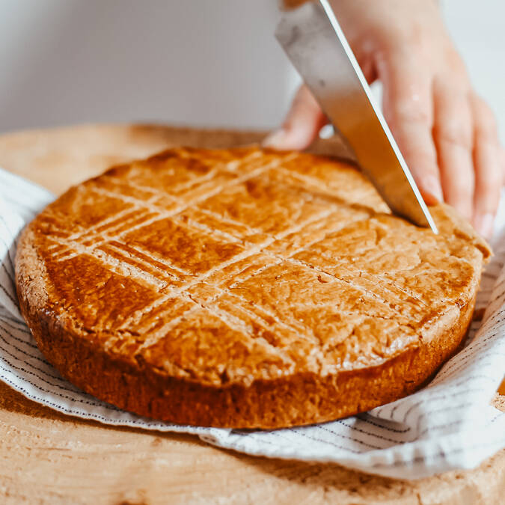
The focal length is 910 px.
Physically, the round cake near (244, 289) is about 0.213 m in length.
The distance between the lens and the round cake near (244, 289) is 0.425 m.
